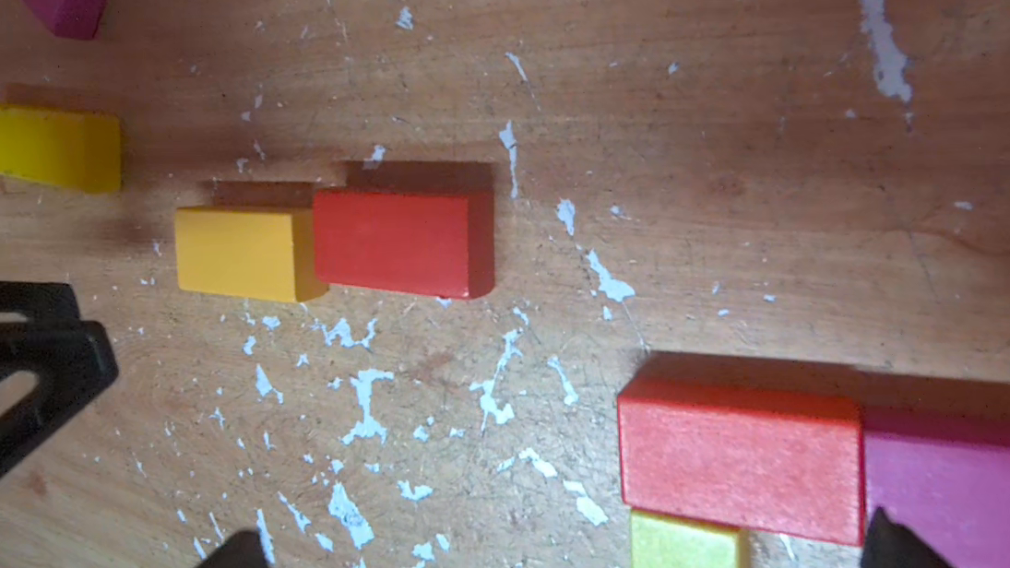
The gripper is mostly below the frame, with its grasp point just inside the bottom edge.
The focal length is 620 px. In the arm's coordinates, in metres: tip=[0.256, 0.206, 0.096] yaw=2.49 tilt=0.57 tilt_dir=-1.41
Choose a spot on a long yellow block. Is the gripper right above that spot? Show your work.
Long yellow block: at (688, 561)
Where the gripper would land: (688, 403)
Offset right in the image ≈ 0.001 m
Offset up in the image ≈ -0.039 m
Image right, in the arm's axes = (cos(yaw), sin(yaw)) = (cos(2.49), sin(2.49)) = (-0.795, 0.606)
Image up, in the arm's axes = (-sin(yaw), cos(yaw)) = (-0.606, -0.795)
Move = offset right × image right + offset up × image up = 0.001 × (-0.795, 0.606) + (-0.039) × (-0.606, -0.795) = (0.023, 0.032) m
New position = tip + move = (0.256, 0.206) + (0.023, 0.032) = (0.279, 0.238) m
Length of the move = √(0.023² + 0.032²) = 0.039 m
Lined up (within 0.02 m)? 0.039 ≥ 0.02, so no
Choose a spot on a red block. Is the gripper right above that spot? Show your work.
Red block: at (743, 457)
Where the gripper would land: (688, 403)
Offset right in the image ≈ 0.014 m
Offset up in the image ≈ -0.010 m
Image right, in the arm's axes = (cos(yaw), sin(yaw)) = (cos(2.49), sin(2.49)) = (-0.795, 0.606)
Image up, in the arm's axes = (-sin(yaw), cos(yaw)) = (-0.606, -0.795)
Move = offset right × image right + offset up × image up = 0.014 × (-0.795, 0.606) + (-0.010) × (-0.606, -0.795) = (-0.005, 0.016) m
New position = tip + move = (0.256, 0.206) + (-0.005, 0.016) = (0.251, 0.222) m
Length of the move = √((-0.005)² + 0.016²) = 0.017 m
Lined up (within 0.02 m)? 0.017 < 0.02, so yes
